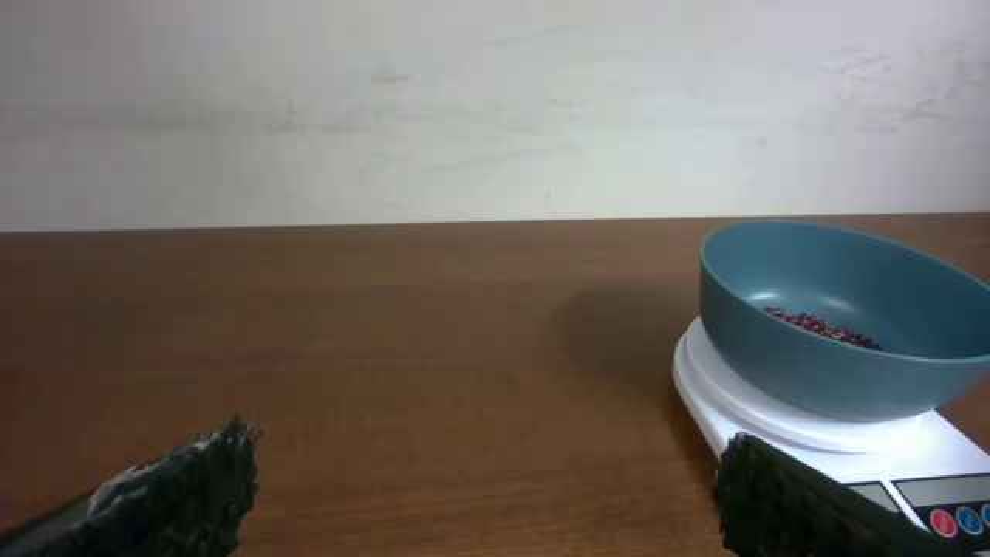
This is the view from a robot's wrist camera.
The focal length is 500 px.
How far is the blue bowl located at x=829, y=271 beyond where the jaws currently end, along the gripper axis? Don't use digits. two hundred seventy-one millimetres
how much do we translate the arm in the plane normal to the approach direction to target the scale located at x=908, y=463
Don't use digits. right by two hundred thirty-eight millimetres, down by one hundred forty-nine millimetres
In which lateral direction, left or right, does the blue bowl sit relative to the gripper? right
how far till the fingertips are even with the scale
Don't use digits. one hundred forty millimetres
